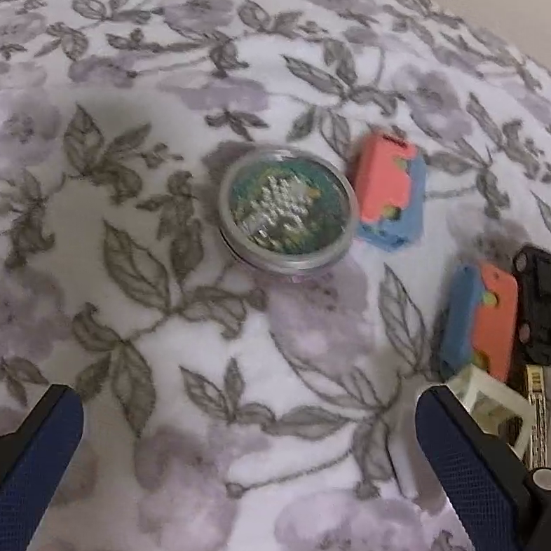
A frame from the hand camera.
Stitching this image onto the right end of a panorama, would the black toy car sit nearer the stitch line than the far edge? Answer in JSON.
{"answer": "no"}
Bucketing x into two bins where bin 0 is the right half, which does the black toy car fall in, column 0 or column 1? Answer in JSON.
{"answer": "column 0"}
